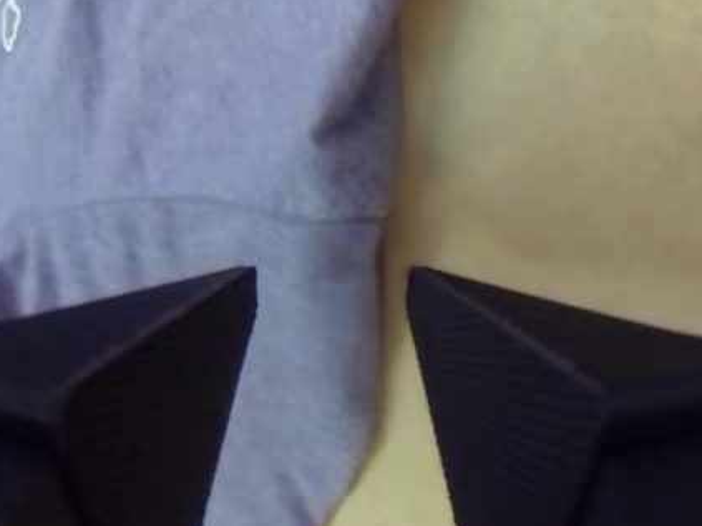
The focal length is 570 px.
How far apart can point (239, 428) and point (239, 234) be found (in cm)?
6.0

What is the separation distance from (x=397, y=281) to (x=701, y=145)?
80mm

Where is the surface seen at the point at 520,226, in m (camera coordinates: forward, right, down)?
(0.128, 0.039, -0.007)

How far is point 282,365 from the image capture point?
157mm

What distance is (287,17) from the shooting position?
13.8cm

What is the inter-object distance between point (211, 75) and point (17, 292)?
0.413 feet

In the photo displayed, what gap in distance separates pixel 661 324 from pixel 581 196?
36 millimetres

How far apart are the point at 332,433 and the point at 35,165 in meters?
0.141

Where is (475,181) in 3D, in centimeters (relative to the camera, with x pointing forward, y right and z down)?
(13.0, 2.9, -1.8)

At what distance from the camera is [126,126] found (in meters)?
0.166

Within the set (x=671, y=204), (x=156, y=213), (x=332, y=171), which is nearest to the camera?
(x=671, y=204)

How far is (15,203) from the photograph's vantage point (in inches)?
7.68

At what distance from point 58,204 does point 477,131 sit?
0.476 ft

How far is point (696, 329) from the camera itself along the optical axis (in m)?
0.116

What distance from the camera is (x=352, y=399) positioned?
15.1 centimetres

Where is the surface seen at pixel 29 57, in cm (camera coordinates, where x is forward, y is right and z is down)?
(18.3, -12.4, -7.3)

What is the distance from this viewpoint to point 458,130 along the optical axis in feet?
0.425

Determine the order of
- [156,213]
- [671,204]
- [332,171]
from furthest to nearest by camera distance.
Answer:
[156,213], [332,171], [671,204]

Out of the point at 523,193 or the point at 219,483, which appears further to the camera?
the point at 219,483

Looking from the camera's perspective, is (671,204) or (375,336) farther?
(375,336)

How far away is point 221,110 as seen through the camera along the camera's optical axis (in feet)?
0.494

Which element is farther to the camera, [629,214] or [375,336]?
[375,336]

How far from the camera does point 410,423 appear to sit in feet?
0.482
